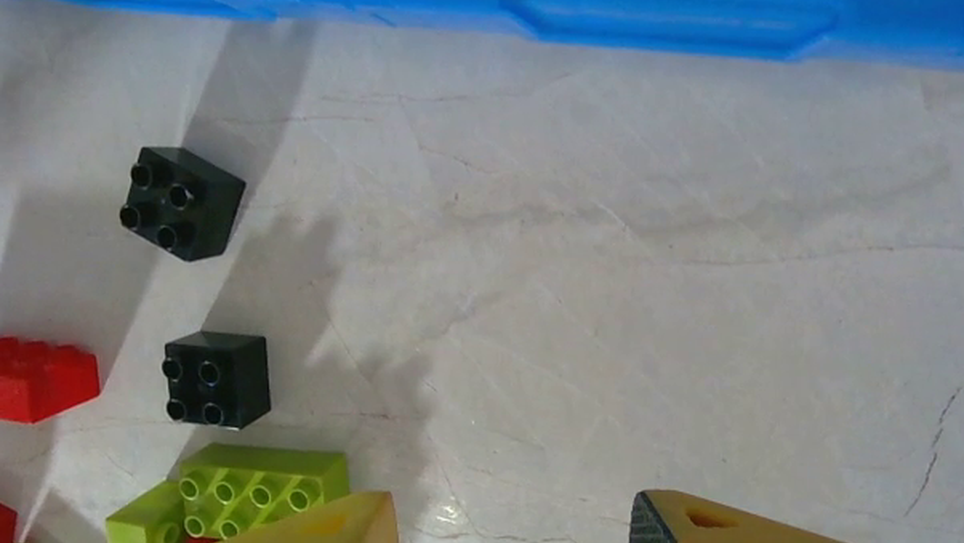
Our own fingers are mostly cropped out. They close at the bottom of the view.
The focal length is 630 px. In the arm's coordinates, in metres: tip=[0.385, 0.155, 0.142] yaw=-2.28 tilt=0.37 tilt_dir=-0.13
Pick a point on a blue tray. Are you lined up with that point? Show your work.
Blue tray: at (673, 15)
Where the gripper would land: (589, 336)
Gap right in the picture ≈ 0.023 m
Gap up in the picture ≈ 0.090 m
Picture right, in the arm's axes = (cos(yaw), sin(yaw)) = (cos(-2.28), sin(-2.28)) = (-0.651, -0.759)
Picture up, in the arm's axes = (-sin(yaw), cos(yaw)) = (0.759, -0.651)
Move = gap right × picture right + gap up × picture up = 0.023 × (-0.651, -0.759) + 0.090 × (0.759, -0.651) = (0.053, -0.076) m
New position = tip + move = (0.385, 0.155) + (0.053, -0.076) = (0.438, 0.079) m
Length of the move = √(0.053² + (-0.076)²) = 0.093 m
Lined up (within 0.02 m)? 0.093 ≥ 0.02, so no
